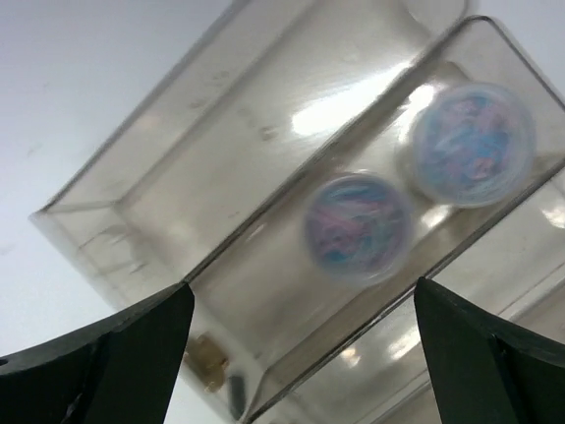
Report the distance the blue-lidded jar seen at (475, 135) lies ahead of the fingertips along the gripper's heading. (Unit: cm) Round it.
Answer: Still 7 cm.
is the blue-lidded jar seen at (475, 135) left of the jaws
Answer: Nope
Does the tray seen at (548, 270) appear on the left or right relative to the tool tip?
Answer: Pretty sure it's right.
